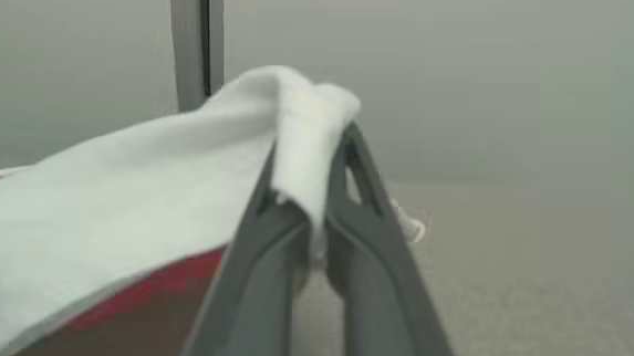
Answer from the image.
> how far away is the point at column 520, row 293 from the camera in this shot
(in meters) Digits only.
0.390
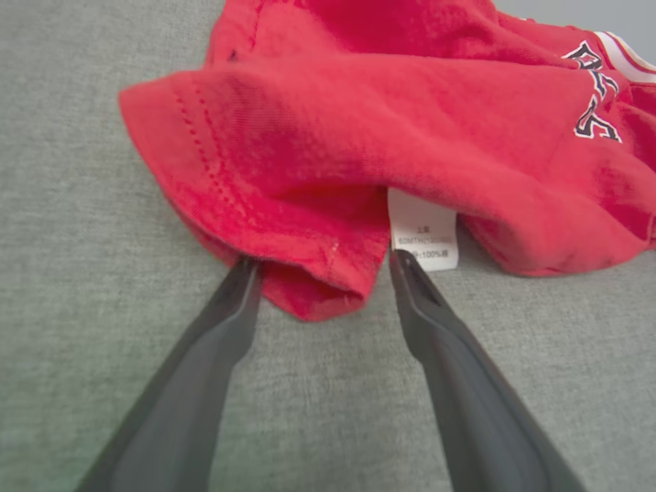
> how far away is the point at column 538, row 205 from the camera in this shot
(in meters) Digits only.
0.109
